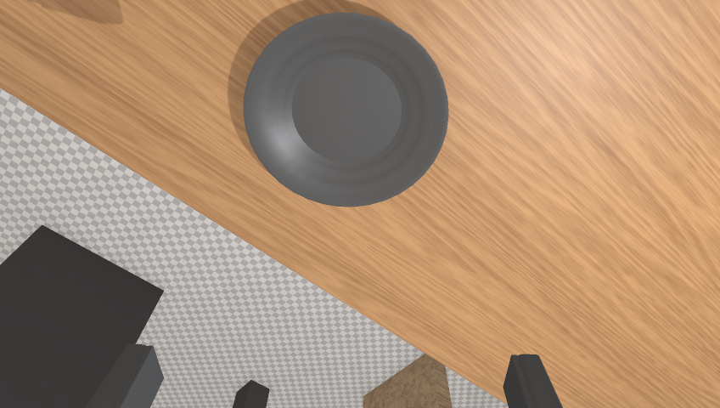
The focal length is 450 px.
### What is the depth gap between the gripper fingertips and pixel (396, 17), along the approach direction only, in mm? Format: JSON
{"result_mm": 233}

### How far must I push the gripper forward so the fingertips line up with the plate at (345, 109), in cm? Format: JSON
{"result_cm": 23.0}

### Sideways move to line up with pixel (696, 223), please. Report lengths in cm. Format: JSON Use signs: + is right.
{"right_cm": 28.9}

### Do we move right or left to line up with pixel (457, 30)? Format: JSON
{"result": "right"}

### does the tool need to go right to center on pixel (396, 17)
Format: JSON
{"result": true}

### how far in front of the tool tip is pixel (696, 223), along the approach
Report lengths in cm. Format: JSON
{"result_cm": 24.0}

